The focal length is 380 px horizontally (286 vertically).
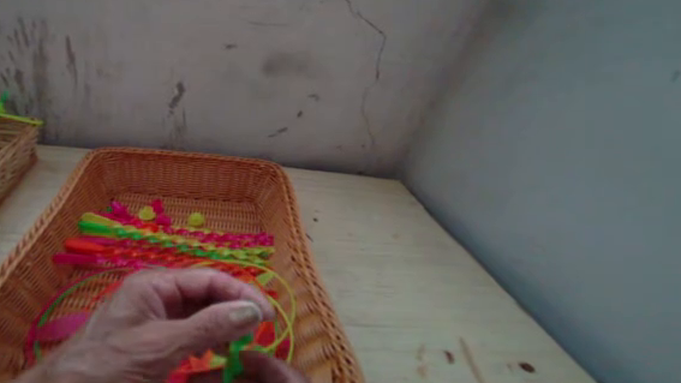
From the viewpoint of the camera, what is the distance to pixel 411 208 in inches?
30.55

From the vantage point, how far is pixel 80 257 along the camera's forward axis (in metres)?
0.381

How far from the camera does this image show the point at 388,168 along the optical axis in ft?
3.023

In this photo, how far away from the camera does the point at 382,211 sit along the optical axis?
2.413 feet

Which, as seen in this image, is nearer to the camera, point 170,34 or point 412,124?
point 170,34

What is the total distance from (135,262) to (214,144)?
383mm

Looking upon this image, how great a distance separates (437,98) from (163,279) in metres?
0.686

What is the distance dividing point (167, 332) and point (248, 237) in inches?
12.92

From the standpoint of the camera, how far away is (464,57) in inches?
27.49

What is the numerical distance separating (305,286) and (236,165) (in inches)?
10.71

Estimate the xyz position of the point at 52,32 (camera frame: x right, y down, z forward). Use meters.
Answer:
(-0.438, -0.318, 0.441)

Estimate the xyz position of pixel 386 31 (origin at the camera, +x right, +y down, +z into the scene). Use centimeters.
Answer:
(8.8, -36.9, 63.8)

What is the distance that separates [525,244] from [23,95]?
890 mm

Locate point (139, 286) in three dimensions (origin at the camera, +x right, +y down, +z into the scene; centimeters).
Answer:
(-10.5, 6.7, 19.9)

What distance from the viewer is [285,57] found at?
613 mm

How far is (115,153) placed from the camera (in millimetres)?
502

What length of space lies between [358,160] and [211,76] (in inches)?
16.33

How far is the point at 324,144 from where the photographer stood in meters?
0.813

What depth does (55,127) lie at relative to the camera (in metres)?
0.570
